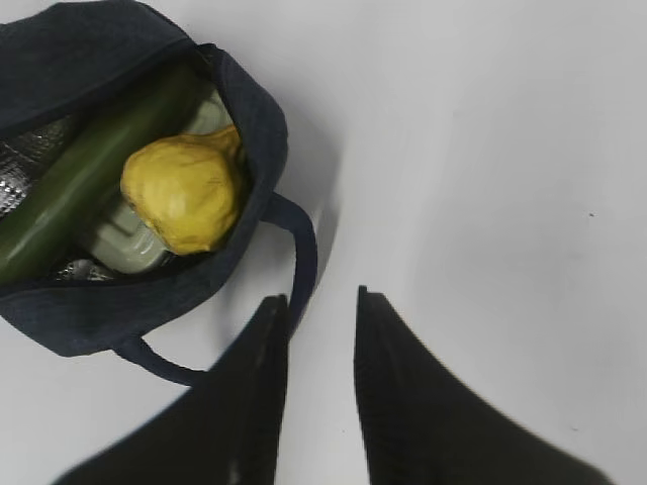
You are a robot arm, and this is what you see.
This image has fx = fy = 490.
Prompt: Which way is the bag at (91,39) from the fingertips, left or right, and how far?
A) 5 in right
B) 5 in left
Response: B) 5 in left

Prompt: Looking at the fingertips, which is closer: the cucumber at (91,171) or the pear at (187,192)?
A) the pear
B) the cucumber
Response: A) the pear

Prompt: how far ahead of the gripper tips is the strap handle at (302,254) along its axis
A) 16 in
B) 32 in
C) 4 in
D) 8 in
Response: D) 8 in

Prompt: State the lateral offset of the lunch box at (125,244) with respect to the gripper tips.
A) 5 in right
B) 5 in left
Response: B) 5 in left

